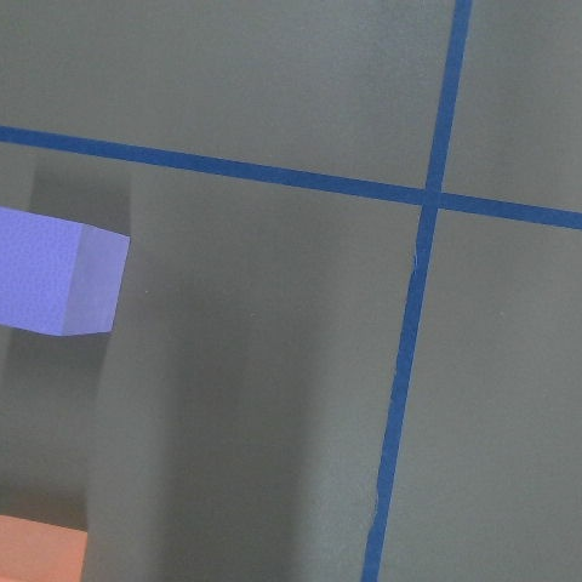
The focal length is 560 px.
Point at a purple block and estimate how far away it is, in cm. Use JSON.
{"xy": [39, 273], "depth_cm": 29.2}
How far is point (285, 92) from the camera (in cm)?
34.9
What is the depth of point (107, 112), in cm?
35.3
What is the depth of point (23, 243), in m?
0.293
